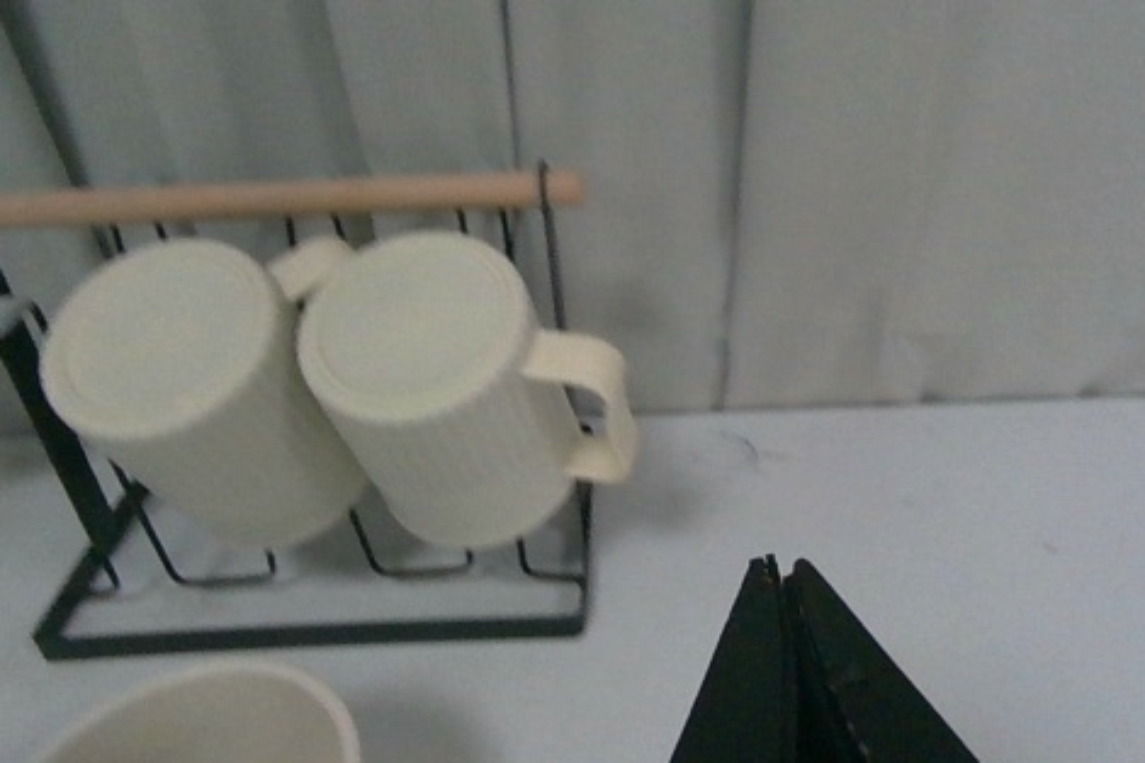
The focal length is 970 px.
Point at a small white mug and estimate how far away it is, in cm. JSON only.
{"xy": [426, 355], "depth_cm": 29.9}
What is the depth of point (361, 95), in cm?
38.8
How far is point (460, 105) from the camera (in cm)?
39.2
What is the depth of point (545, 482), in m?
0.354
